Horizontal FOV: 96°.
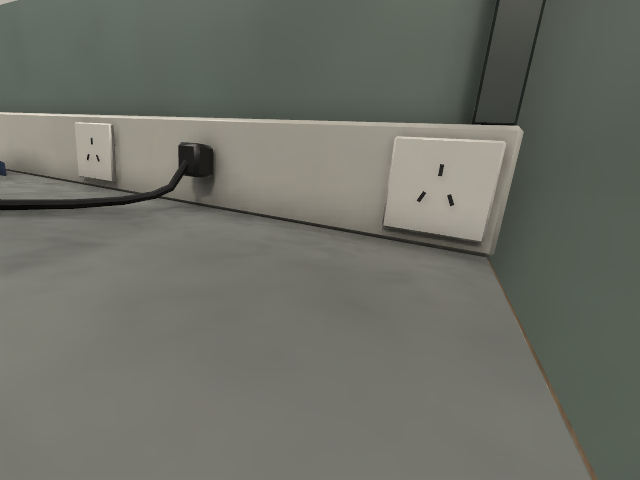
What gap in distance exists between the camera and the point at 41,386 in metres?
0.065

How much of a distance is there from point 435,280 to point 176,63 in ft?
1.438

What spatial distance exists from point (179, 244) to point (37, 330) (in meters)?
0.102

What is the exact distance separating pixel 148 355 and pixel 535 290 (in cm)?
31.1

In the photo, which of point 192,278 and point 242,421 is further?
point 192,278

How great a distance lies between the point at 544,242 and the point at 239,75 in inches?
14.86

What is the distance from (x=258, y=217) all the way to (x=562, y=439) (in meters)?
0.282

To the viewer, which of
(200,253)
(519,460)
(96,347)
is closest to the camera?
(519,460)

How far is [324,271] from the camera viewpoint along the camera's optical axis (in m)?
0.160

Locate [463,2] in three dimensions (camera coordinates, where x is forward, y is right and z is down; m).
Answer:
(0.256, 0.126, -0.209)

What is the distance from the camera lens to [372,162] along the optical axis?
25.5 cm

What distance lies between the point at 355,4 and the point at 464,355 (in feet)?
1.110

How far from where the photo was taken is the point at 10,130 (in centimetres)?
49.5

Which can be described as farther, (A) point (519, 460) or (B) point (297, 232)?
(B) point (297, 232)

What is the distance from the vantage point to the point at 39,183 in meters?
0.402

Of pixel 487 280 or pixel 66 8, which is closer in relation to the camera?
pixel 487 280

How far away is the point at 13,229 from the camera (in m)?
0.179

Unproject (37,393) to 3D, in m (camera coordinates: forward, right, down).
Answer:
(0.063, -0.061, 0.033)

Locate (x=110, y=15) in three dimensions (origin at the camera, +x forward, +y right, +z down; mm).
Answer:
(433, -312, -334)

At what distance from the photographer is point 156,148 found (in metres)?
0.360

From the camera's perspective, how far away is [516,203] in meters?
0.264

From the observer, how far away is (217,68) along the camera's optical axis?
0.371 meters

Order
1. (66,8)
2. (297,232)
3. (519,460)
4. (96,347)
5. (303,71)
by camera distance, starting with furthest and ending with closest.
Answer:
(66,8)
(303,71)
(297,232)
(96,347)
(519,460)
